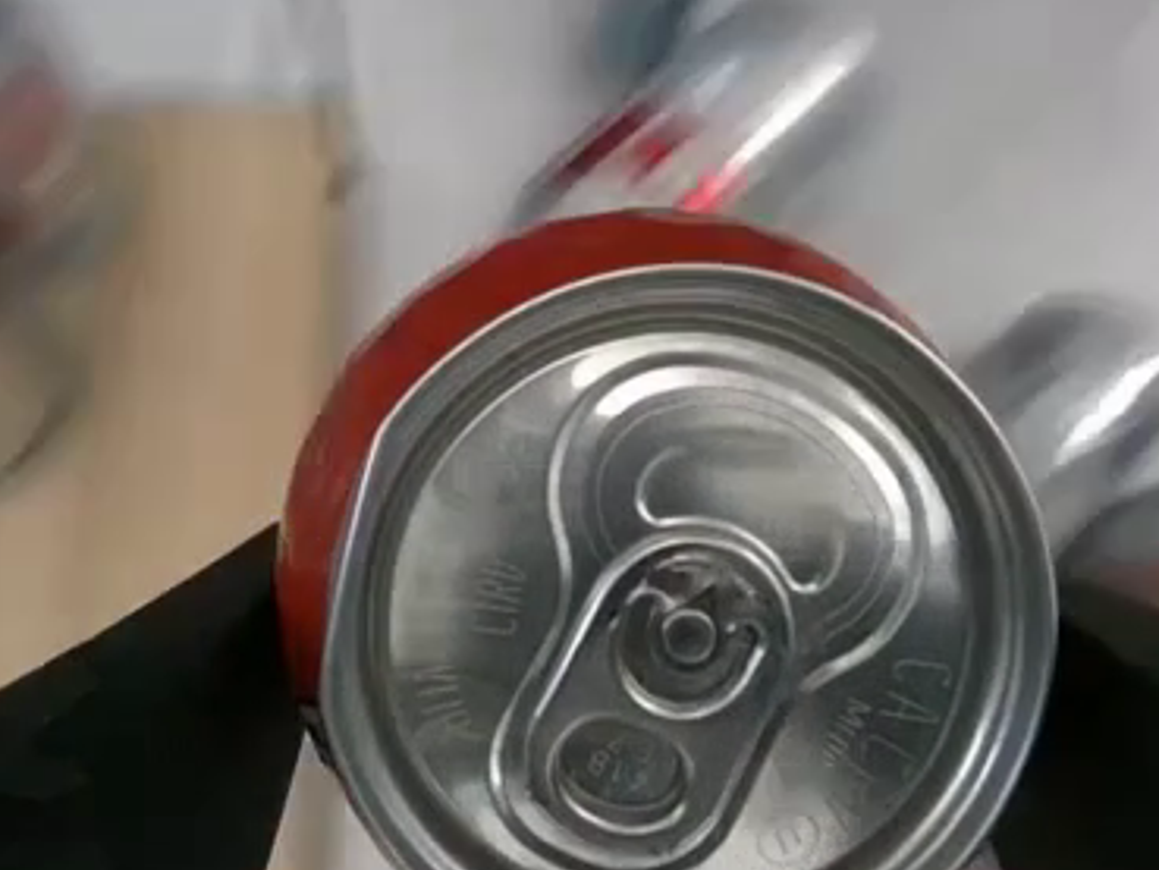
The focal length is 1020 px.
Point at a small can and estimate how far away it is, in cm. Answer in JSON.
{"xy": [667, 582], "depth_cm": 7.3}
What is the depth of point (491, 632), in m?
0.074
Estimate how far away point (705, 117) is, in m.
0.304
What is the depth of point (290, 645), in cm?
8.2
